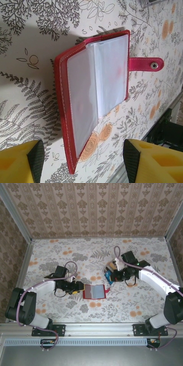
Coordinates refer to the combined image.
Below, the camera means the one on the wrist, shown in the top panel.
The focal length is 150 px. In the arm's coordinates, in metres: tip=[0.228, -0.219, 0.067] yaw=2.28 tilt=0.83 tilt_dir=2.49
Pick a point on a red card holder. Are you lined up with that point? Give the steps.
Red card holder: at (91, 95)
Going straight down, the gripper lands at: (61, 133)
Gap right in the image ≈ 0.053 m
Gap up in the image ≈ 0.011 m
Image right, in the arm's axes = (cos(yaw), sin(yaw)) = (cos(2.28), sin(2.28)) = (-0.651, 0.759)
Image up, in the arm's axes = (-sin(yaw), cos(yaw)) = (-0.759, -0.651)
Move = gap right × image right + gap up × image up = 0.053 × (-0.651, 0.759) + 0.011 × (-0.759, -0.651) = (-0.043, 0.033) m
Target = tip + move = (0.228, -0.219) + (-0.043, 0.033) = (0.185, -0.186) m
Length of the move = √((-0.043)² + 0.033²) = 0.054 m
Lined up (within 0.02 m)? 0.054 ≥ 0.02, so no
